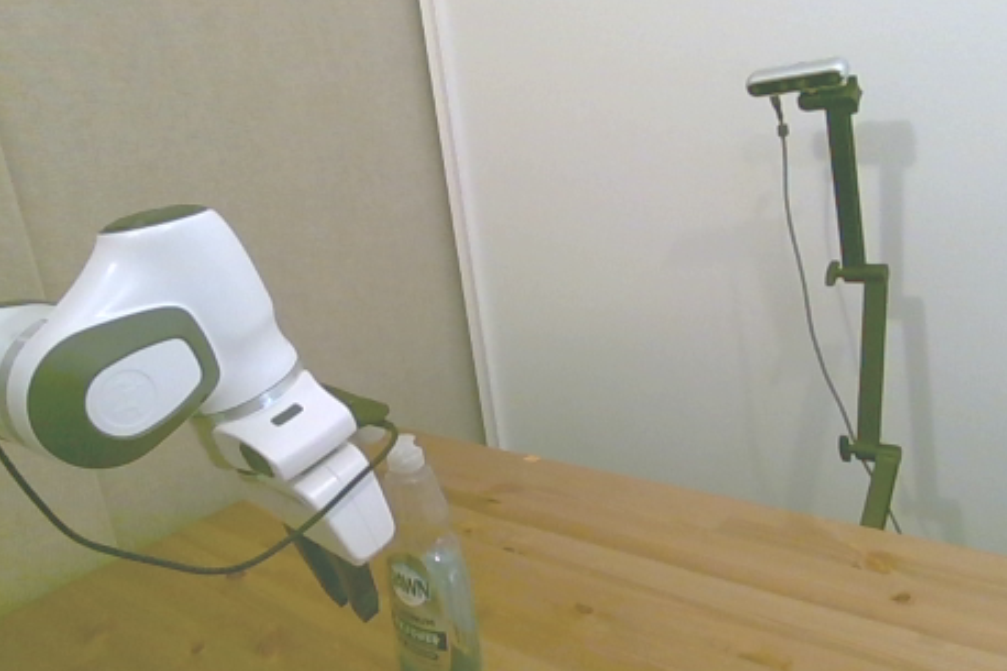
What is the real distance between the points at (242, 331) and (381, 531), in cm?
16.2
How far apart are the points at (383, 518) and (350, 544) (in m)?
0.028
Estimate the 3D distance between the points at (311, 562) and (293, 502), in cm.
10.2
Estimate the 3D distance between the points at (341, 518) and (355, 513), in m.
0.010
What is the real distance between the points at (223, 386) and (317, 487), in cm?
9.1
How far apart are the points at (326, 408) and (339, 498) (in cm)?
6.1
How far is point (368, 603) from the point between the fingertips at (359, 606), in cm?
3.3
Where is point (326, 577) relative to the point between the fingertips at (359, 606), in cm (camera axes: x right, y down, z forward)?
-2.7, -2.3, -0.1
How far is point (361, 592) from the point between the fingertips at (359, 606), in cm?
4.4
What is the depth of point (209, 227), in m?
0.553
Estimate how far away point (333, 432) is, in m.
0.568
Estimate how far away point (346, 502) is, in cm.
56.8
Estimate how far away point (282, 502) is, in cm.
63.4
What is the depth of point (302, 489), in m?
0.558
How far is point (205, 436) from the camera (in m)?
0.591
